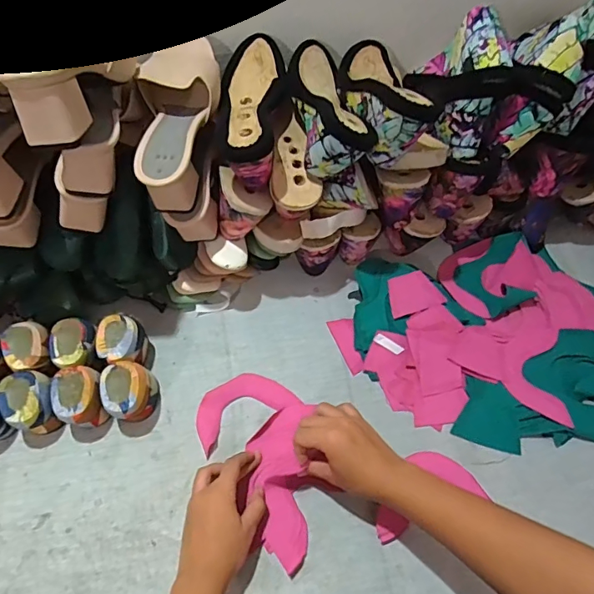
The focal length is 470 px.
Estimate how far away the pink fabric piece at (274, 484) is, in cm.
53.9
